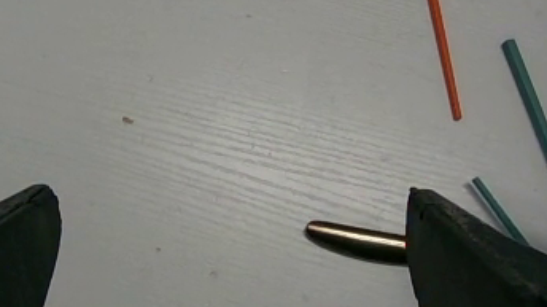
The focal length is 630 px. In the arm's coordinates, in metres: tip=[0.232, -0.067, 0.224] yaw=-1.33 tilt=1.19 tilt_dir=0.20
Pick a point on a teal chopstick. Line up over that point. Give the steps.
Teal chopstick: at (509, 46)
Where the gripper would land: (209, 275)
Gap right in the picture ~ 0.189 m
Gap up in the picture ~ 0.143 m
Picture right, in the arm's axes = (cos(yaw), sin(yaw)) = (cos(-1.33), sin(-1.33)) = (0.238, -0.971)
Picture up, in the arm's axes = (-sin(yaw), cos(yaw)) = (0.971, 0.238)
Move = gap right * picture right + gap up * picture up = 0.189 * (0.238, -0.971) + 0.143 * (0.971, 0.238) = (0.184, -0.149) m
Goal = tip + move = (0.232, -0.067) + (0.184, -0.149) = (0.416, -0.216) m
Distance to move = sqrt(0.184**2 + (-0.149)**2) = 0.237 m
Already lined up (within 0.02 m)? 0.237 >= 0.02, so no
